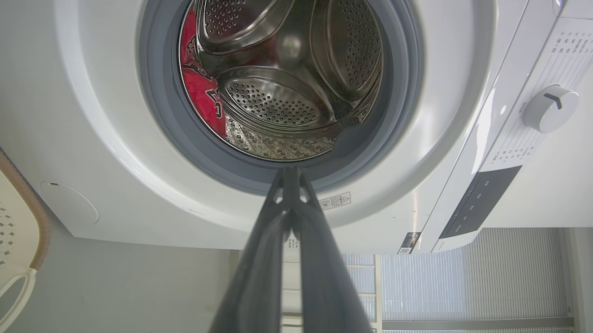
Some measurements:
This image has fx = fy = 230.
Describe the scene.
A front-loading washing machine is seen sideways, with its round opening showing a shiny metal drum and some red material inside. A dark gripper reaches in from the bottom edge of the picture. A control panel with a dial is on the right, and part of a pale basket-like container with holes is at the left edge.
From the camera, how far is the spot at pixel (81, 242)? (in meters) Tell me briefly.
About 0.515 metres.
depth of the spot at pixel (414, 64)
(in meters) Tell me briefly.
Approximately 0.261 metres.
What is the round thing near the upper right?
A white control dial
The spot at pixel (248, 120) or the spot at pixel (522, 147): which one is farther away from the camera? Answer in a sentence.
It would be the spot at pixel (248, 120).
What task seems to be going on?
Probably loading or unloading laundry
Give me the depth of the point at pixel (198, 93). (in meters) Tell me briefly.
Depth: 0.415 metres.
